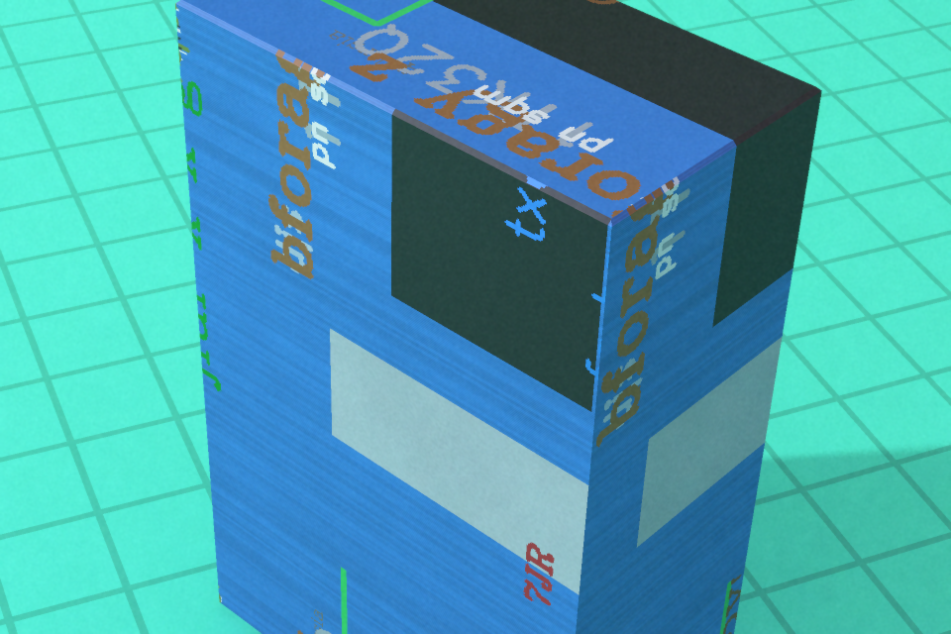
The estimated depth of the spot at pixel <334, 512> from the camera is 37.7 centimeters.
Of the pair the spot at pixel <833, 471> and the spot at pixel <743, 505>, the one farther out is the spot at pixel <833, 471>.
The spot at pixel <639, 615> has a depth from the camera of 35.7 centimeters.
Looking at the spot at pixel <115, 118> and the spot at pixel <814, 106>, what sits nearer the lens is the spot at pixel <814, 106>.
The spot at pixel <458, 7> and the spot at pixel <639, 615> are 11.8 centimeters apart.
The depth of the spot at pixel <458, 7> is 33.7 centimeters.
